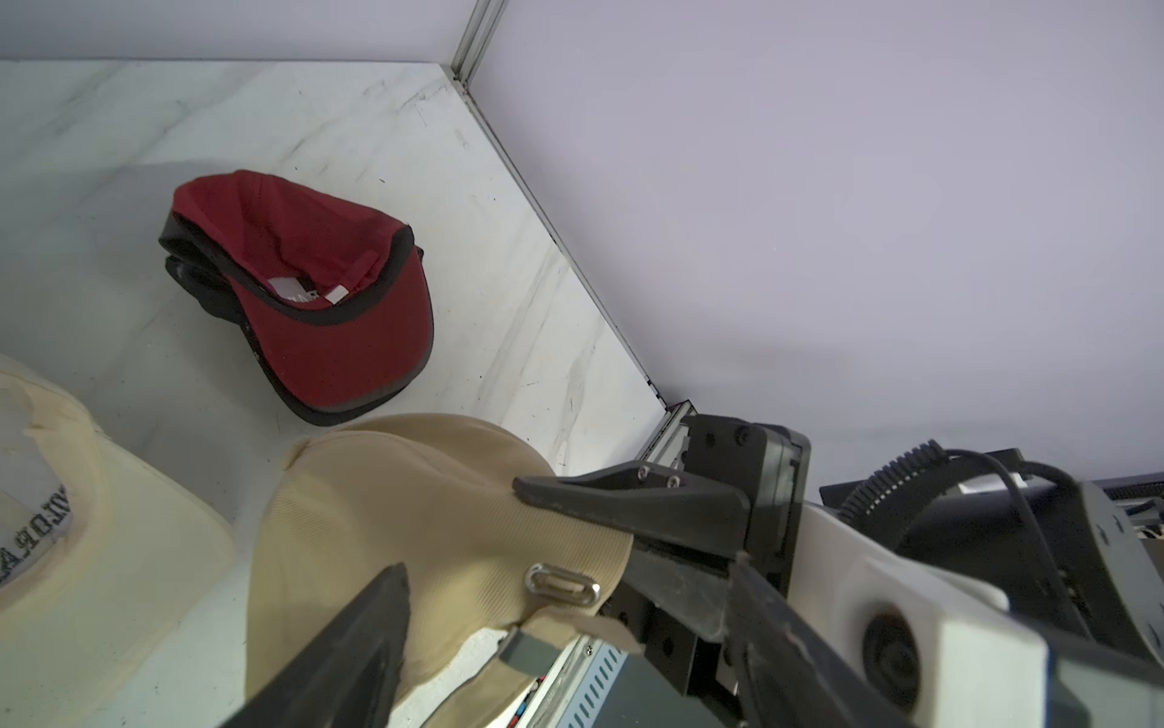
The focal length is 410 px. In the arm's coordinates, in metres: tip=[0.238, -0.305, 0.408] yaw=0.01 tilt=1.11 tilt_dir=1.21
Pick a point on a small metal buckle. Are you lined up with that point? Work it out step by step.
Small metal buckle: at (551, 582)
Where the gripper would land if lowered vertically: (478, 595)
Error right in the image ≈ 0.020 m
Error up in the image ≈ 0.004 m
Image right, in the arm's axes = (cos(yaw), sin(yaw)) = (cos(0.01), sin(0.01)) = (1.000, 0.010)
Image up, in the arm's axes = (-sin(yaw), cos(yaw)) = (-0.010, 1.000)
Move = error right × image right + error up × image up = 0.020 × (1.000, 0.010) + 0.004 × (-0.010, 1.000) = (0.020, 0.004) m
Target = tip + move = (0.238, -0.305) + (0.020, 0.004) = (0.258, -0.301) m
Length of the move = √(0.020² + 0.004²) = 0.02040 m
Lined up (within 0.02 m)? 0.02040 ≥ 0.02, so no
